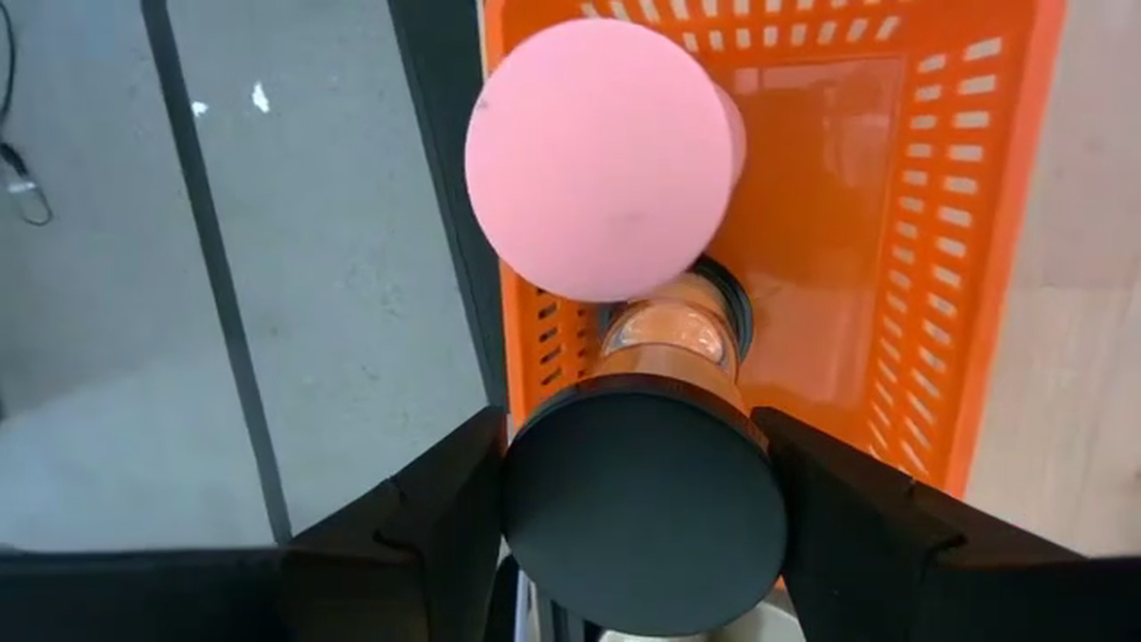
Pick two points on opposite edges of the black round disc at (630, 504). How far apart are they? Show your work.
Real span ≈ 3.9 cm
Opposite edges: (503, 504), (781, 504)
Span in pixels = 781 - 503 = 278 px
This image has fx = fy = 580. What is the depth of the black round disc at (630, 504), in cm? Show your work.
Distance = focal length · real span / span in pixels = 580 · 3.9 / 278 = 8.1 cm
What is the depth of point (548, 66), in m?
0.078
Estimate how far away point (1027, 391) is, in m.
0.164
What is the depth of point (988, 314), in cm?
11.3
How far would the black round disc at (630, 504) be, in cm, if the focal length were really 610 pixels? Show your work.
Distance = focal length · real span / span in pixels = 610 · 3.9 / 278 = 8.6 cm
